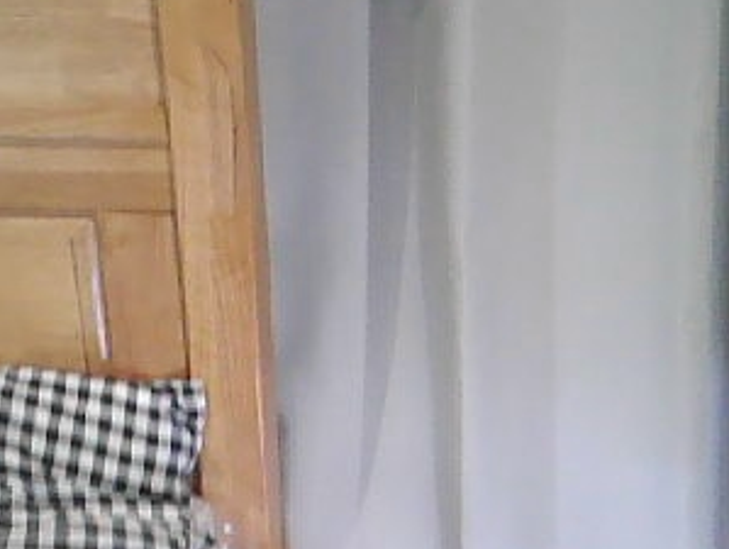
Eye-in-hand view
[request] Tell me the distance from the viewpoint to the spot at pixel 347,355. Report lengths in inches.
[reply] 44.9 in
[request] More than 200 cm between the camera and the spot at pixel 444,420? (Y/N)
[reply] N
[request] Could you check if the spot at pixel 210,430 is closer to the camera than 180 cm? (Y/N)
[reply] Y
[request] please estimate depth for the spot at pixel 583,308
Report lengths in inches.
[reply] 43.1 in
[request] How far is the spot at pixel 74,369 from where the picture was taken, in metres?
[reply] 1.048 m
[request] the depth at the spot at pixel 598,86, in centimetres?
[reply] 104.8 cm
